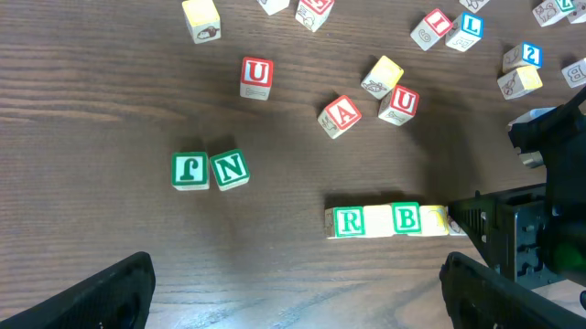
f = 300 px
Counting the yellow block located at (387, 71) and the green cube located at (189, 168), how many lie further left in the image than the green cube located at (189, 168): one or none? none
If this camera image were flipped horizontally twice, which side of the green cube located at (189, 168) would the yellow block located at (387, 71) be on: left or right? right
